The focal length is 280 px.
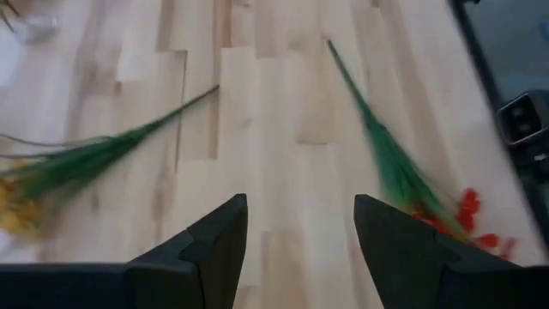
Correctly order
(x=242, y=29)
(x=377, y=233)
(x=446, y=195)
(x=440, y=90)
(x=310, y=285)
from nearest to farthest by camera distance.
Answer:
1. (x=377, y=233)
2. (x=310, y=285)
3. (x=446, y=195)
4. (x=440, y=90)
5. (x=242, y=29)

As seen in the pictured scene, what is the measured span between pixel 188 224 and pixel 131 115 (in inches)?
5.91

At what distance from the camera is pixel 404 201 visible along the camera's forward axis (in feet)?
0.873

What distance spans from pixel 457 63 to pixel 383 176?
192mm

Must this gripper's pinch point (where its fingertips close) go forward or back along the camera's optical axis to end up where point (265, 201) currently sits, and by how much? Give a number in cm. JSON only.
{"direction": "forward", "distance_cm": 17.8}

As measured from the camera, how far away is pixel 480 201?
284 mm

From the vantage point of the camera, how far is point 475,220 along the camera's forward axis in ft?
0.858

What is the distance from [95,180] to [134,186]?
0.144ft

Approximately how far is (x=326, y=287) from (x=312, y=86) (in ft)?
0.732

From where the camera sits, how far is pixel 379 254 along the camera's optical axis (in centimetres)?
8.6

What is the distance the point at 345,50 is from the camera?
359 mm

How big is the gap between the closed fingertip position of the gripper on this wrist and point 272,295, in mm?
183

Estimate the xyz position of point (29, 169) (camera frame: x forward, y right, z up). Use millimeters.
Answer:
(277, -249, -13)

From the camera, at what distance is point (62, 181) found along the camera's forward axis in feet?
0.930

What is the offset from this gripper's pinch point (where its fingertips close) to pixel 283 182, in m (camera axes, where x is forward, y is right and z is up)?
(0.185, -0.003, -0.008)

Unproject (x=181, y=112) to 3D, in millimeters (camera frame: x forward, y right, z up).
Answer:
(326, -112, 51)

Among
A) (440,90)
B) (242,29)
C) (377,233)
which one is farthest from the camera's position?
(242,29)

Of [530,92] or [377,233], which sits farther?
[530,92]

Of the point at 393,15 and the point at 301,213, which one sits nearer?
the point at 301,213

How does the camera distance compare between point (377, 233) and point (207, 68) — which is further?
point (207, 68)

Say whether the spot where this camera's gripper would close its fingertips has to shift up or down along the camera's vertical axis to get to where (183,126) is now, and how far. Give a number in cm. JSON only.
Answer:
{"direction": "up", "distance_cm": 5.4}

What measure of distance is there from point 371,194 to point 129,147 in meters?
0.268

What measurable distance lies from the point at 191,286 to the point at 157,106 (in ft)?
1.028

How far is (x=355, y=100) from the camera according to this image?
1.083ft

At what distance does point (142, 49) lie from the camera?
36.2 centimetres

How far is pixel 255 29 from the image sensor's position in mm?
372

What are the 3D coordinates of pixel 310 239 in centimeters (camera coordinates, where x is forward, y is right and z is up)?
(27.3, 3.3, -8.2)
